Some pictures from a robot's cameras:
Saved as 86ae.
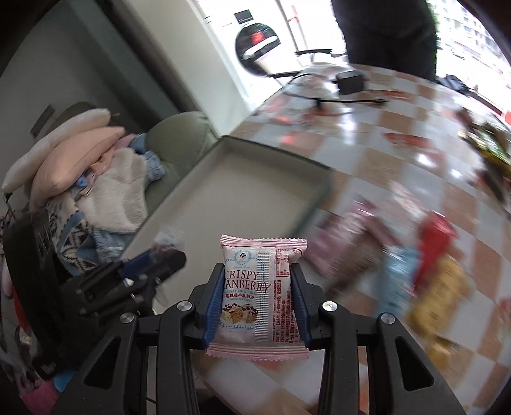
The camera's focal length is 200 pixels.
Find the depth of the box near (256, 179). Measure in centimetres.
Depth: 28.7 cm.
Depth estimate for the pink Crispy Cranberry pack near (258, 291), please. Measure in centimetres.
I'd say 10.1 cm.
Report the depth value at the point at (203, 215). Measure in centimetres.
Somewhere near 28.7 cm.
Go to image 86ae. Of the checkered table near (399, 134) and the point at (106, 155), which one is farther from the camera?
That's the point at (106, 155).
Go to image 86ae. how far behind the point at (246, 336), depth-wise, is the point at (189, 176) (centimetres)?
Close to 21.7 cm.
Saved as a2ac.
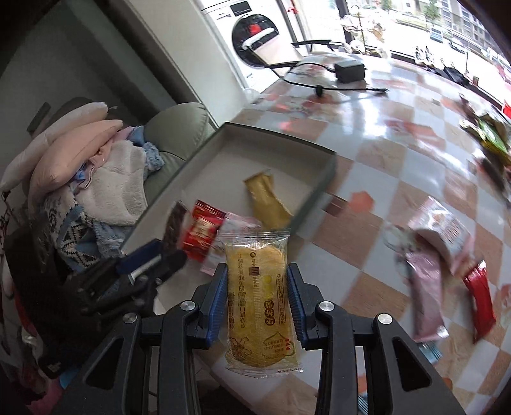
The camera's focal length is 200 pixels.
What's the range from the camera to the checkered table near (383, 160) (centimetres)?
The camera is 21.6 cm from the checkered table near (383, 160).
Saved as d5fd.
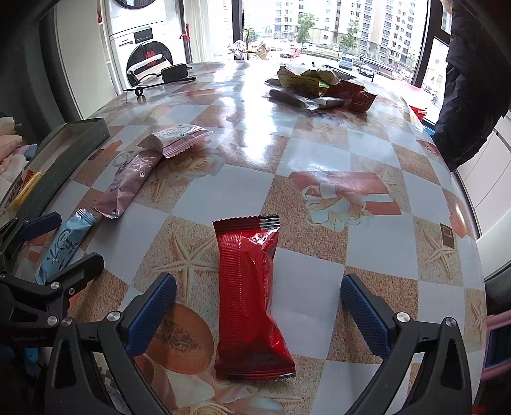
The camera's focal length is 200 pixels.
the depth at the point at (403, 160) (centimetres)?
It's roughly 18.5 cm from the lens.
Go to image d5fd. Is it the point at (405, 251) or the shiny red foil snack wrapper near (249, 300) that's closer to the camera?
That would be the shiny red foil snack wrapper near (249, 300).
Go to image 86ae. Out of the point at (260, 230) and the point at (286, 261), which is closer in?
The point at (286, 261) sits closer.
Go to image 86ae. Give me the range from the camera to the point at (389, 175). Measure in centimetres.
The point at (389, 175) sits about 21.4 cm away.
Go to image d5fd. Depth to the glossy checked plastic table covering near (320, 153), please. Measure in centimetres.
I'd estimate 18.2 cm.
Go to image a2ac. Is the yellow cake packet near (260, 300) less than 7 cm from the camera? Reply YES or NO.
NO
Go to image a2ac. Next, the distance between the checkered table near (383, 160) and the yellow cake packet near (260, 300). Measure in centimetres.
My estimate is 23.5 cm.
